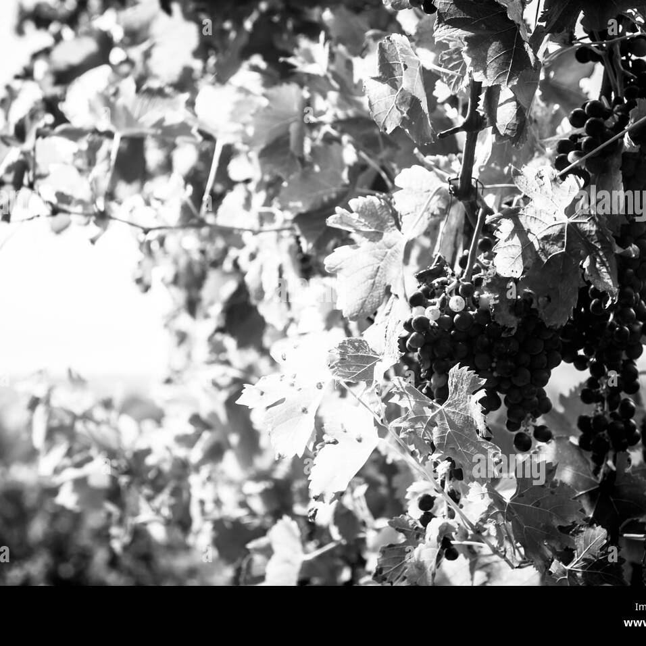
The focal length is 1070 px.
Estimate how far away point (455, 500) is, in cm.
74.5
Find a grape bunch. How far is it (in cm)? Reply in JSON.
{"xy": [639, 257], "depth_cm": 74.2}
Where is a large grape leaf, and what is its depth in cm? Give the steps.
Position in the image: (553, 244)
Edge pixels: (525, 174), (570, 313)
Size in pixels = √((570 - 525)² + (313 - 174)²) = 146 px
Real size ≈ 9.4 cm
Distance = focal length × real size / size in pixels = 1070 × 9.4 / 146 = 68.9 cm
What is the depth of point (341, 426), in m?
0.719
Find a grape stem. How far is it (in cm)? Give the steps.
Position in the image: (467, 181)
Edge pixels: (467, 278), (473, 81)
Size in pixels = √((473 - 467)² + (278 - 81)²) = 197 px
Real size ≈ 13.4 cm
Distance = focal length × real size / size in pixels = 1070 × 13.4 / 197 = 72.8 cm
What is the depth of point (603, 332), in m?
0.736
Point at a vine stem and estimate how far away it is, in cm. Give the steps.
Position in the image: (145, 228)
Edge pixels: (13, 221), (292, 228)
Size in pixels = √((292 - 13)² + (228 - 221)²) = 279 px
Real size ≈ 25.7 cm
Distance = focal length × real size / size in pixels = 1070 × 25.7 / 279 = 98.6 cm
